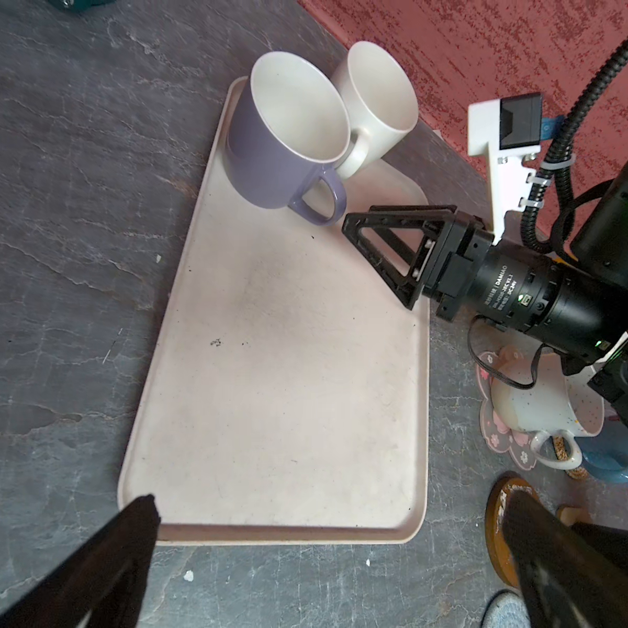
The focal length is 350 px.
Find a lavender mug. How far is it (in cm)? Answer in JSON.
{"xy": [284, 99], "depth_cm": 29.8}
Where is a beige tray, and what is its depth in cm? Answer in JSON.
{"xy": [280, 437], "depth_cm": 29.2}
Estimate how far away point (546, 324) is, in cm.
25.2
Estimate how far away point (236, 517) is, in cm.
26.0
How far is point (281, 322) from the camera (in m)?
0.317
